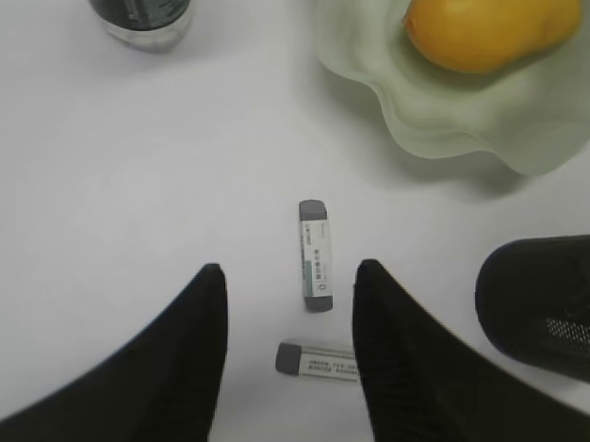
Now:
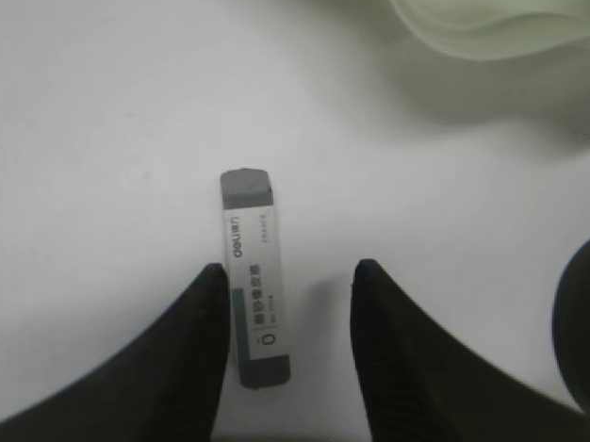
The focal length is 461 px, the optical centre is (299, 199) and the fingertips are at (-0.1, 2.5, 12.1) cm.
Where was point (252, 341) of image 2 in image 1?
[314, 287]
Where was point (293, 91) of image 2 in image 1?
[338, 161]
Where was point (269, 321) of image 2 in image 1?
[323, 278]
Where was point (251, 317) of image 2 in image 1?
[314, 275]
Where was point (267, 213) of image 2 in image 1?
[324, 223]
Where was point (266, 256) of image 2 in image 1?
[323, 245]
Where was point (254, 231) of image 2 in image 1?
[318, 232]
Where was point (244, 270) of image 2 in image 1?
[311, 251]
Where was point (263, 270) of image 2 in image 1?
[321, 252]
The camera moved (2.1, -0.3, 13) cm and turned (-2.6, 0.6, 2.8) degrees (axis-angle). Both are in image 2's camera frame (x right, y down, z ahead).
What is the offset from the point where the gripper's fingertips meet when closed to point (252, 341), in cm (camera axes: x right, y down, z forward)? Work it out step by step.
In image 1: (314, 287)
Lens distortion: small
Corrected for the turn = (314, 287) rotated by (2.6, -0.6, -2.8) degrees = (313, 265)
Parallax in y = 265 - 341 = -76 px
Pixels from centre = 265 - 199 = 66 px
Depth = (focal length * move down - pixels from centre * move ahead) / parallax = (461 * (-0.3) - 66 * 13) / (-76) = (-138.3 - 858) / (-76) = -996.3 / (-76) = 13.1 cm
Right of the camera = (x - centre x) * depth / focal length = (252 - 299) * 13.1 / 461 = -1.3 cm
Down from the camera = (y - centre y) * depth / focal length = (341 - 199) * 13.1 / 461 = 4.0 cm
Offset = (right, down, depth) - fingertips = (-1.3, 4.0, 13.1) - (-0.1, 2.5, 12.1) = (-1.2, 1.5, 1.0) cm
Between the fingers? maybe
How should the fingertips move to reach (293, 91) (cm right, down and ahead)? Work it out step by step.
In image 1: (338, 161)
Lens distortion: small
Corrected for the turn = (338, 161) rotated by (2.6, -0.6, -2.8) degrees = (331, 138)
Parallax in y = 138 - 91 = 47 px
Pixels from centre = 138 - 199 = -61 px
Depth = (focal length * move down - pixels from centre * move ahead) / parallax = (461 * (-0.3) - (-61) * 13) / 47 = (-138.3 - (-793)) / 47 = 654.7 / 47 = 13.9 cm
Right of the camera = (x - centre x) * depth / focal length = (293 - 299) * 13.9 / 461 = -0.2 cm
Down from the camera = (y - centre y) * depth / focal length = (91 - 199) * 13.9 / 461 = -3.3 cm
Offset = (right, down, depth) - fingertips = (-0.2, -3.3, 13.9) - (-0.1, 2.5, 12.1) = (-0.1, -5.8, 1.8) cm
Between the fingers? no
